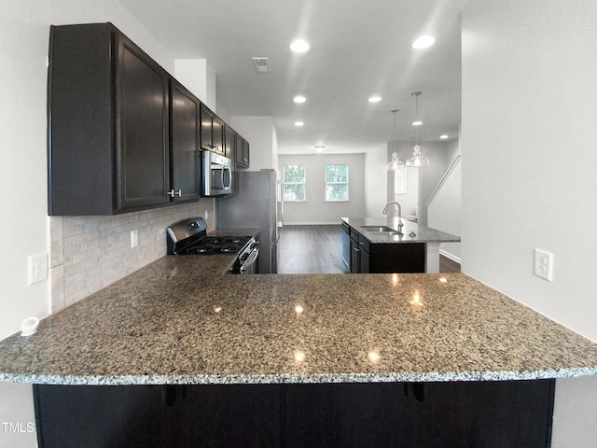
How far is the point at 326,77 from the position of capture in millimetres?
3490

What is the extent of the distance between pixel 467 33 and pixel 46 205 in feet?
7.69

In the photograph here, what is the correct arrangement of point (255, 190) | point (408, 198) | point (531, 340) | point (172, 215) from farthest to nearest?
point (408, 198)
point (255, 190)
point (172, 215)
point (531, 340)

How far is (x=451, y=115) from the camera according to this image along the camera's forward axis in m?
5.48

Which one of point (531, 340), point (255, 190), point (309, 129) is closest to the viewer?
point (531, 340)

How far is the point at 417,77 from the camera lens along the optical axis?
3525mm

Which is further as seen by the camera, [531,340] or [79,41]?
[79,41]

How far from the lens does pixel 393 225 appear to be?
446 cm

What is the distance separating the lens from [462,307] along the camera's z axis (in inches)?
54.2

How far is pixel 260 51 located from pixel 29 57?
1851 millimetres

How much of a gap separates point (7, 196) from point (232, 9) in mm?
1698

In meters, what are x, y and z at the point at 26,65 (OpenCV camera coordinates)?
(-1.04, -0.61, 1.25)

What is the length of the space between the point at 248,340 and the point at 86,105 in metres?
1.14

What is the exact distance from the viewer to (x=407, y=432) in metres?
1.19

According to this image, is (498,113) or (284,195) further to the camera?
(284,195)

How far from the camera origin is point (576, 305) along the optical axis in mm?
1123

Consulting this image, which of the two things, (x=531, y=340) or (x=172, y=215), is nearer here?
(x=531, y=340)

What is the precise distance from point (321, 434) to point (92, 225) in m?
1.45

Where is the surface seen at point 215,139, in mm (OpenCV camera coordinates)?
(-761, -778, 3012)

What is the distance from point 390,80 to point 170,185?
2.80 meters

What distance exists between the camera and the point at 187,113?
7.44 ft

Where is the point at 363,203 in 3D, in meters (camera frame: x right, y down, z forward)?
(2.32, -0.72, 11.71)

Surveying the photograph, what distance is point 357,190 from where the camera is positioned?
11.7 m
